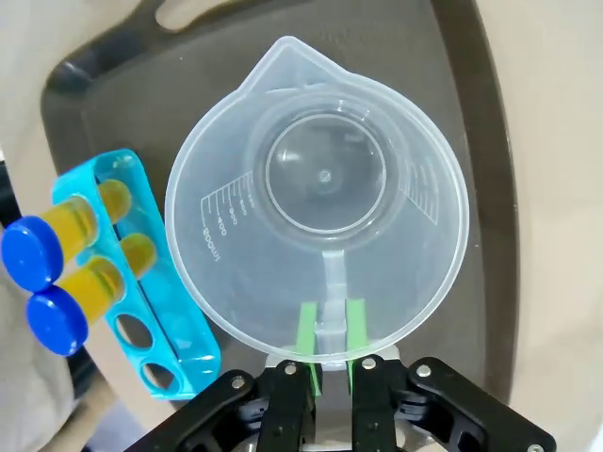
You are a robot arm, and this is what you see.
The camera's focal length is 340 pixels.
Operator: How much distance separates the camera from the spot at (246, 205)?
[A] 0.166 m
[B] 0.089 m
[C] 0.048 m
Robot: A
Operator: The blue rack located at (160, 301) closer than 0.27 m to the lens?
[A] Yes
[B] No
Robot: A
